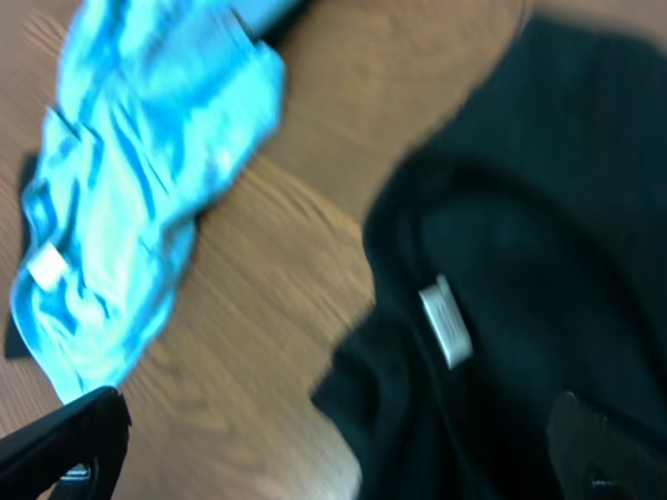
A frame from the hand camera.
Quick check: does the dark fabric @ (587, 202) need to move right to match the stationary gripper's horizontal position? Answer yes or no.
no
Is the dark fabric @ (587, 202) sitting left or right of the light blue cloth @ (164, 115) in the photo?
right
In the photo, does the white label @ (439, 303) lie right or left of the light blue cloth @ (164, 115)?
right
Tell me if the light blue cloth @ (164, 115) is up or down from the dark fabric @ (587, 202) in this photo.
up
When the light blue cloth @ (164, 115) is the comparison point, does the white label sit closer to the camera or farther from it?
closer
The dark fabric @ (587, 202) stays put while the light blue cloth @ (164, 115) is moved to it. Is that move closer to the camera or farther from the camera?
closer
